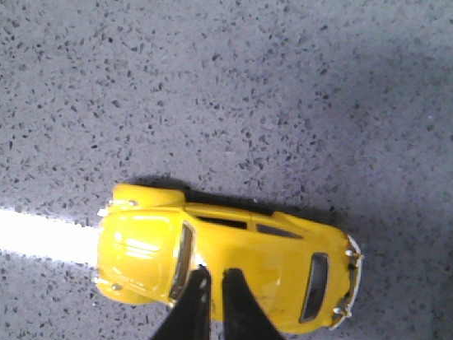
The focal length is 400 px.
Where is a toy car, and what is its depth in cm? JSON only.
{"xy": [300, 263], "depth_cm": 14.8}
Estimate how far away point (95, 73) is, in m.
0.18
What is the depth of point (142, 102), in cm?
18.1
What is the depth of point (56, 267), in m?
0.18
